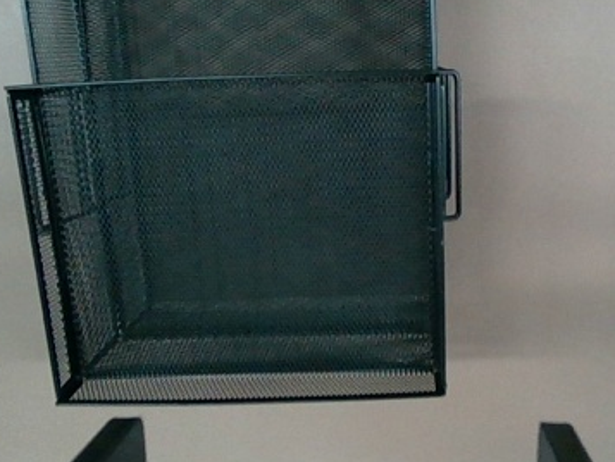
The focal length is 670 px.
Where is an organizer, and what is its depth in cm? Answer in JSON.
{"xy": [236, 119], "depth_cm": 52.5}
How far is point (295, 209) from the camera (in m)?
0.539
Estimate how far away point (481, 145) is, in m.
0.532
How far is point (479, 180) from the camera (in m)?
0.538
